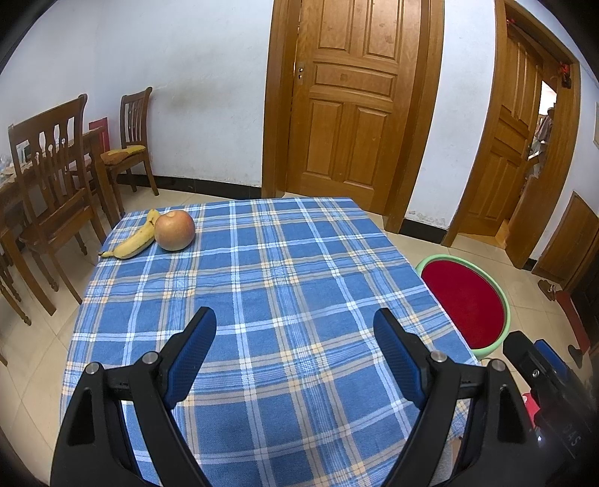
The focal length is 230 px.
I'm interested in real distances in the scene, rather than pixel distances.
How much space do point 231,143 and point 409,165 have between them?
113.8cm

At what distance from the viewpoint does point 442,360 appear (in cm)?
6.5

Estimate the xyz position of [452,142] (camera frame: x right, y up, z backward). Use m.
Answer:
(0.911, 0.617, -1.014)

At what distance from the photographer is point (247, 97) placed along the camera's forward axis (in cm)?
117.0

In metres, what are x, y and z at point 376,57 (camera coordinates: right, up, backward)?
(0.492, 1.187, -1.002)

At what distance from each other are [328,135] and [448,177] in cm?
84.0

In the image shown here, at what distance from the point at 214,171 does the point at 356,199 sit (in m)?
1.069

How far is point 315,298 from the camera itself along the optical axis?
0.311 m

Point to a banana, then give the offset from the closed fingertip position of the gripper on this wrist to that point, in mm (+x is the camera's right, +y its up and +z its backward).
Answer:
[134, 241], offset (-276, 46, -192)

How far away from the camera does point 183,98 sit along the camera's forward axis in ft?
4.016

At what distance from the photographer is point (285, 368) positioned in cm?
22.7

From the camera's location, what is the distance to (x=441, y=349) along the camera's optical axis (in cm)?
24.6

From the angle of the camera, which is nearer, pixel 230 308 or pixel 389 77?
pixel 230 308

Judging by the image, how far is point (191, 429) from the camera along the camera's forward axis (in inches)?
6.10

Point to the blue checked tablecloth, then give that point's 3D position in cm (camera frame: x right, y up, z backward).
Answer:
[284,269], at (-1.9, -3.2, -35.0)

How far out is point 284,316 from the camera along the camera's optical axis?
282 millimetres

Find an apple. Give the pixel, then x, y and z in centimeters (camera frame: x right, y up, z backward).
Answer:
(174, 235), at (-19.2, 2.1, -32.5)

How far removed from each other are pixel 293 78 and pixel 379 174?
89.0 centimetres

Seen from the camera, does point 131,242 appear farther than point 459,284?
No

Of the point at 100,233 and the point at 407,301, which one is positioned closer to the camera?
the point at 407,301
